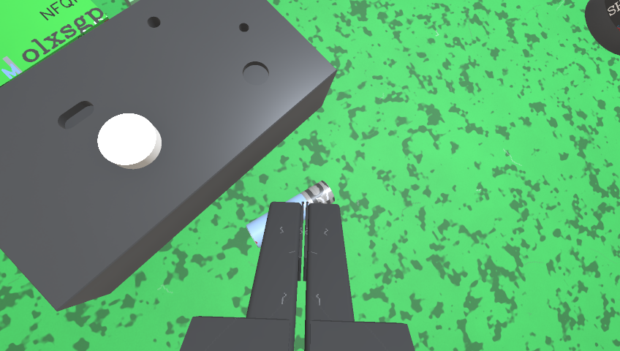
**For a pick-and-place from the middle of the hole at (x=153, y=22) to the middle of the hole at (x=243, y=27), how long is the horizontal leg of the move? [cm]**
4.2 cm.

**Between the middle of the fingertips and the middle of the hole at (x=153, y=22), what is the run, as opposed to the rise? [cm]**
11.4 cm.

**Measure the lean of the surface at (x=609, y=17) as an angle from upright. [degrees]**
2 degrees.

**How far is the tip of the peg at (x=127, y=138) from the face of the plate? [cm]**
0.7 cm.

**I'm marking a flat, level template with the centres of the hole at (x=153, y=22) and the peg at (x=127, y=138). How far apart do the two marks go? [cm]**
6.1 cm.

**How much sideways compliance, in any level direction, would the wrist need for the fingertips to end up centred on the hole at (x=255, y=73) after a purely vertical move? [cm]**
7.2 cm.

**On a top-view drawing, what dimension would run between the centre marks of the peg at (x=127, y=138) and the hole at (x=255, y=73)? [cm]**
6.3 cm.

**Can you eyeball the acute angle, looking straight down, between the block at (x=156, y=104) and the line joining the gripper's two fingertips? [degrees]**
47 degrees.

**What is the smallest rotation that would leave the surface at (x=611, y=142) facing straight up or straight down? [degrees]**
0 degrees.

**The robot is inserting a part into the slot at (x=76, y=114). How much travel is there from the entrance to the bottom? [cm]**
0.5 cm.

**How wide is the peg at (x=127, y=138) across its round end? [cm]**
2.2 cm.

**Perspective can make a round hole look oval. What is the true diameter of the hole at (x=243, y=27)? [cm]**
0.5 cm.

